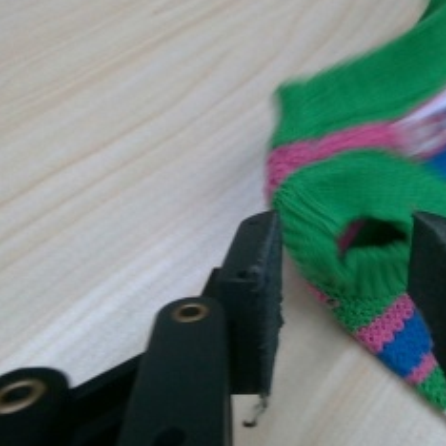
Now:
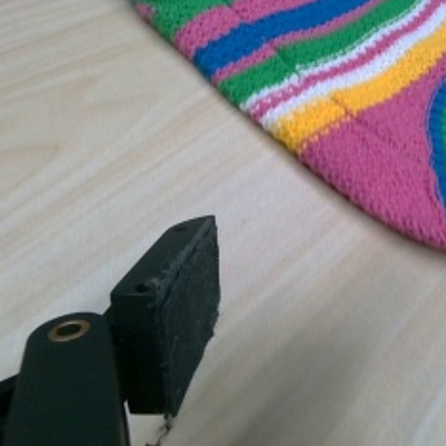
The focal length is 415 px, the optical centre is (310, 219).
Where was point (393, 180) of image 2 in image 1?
out of view
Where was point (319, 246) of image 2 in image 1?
out of view
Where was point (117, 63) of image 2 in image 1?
hidden
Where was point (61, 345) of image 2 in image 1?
on the gripper
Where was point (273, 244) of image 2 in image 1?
out of view
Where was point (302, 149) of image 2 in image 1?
out of view
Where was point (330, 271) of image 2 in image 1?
out of view
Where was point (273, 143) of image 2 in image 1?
out of view
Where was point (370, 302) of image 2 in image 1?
out of view
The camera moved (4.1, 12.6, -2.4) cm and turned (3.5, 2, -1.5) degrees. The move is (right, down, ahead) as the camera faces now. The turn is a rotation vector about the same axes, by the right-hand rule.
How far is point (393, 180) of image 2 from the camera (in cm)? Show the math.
In image 1: out of view, so can't triangulate
Estimated depth ≈ 16.1 cm
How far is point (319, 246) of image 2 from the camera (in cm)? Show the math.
In image 1: out of view, so can't triangulate
Estimated depth ≈ 14.8 cm
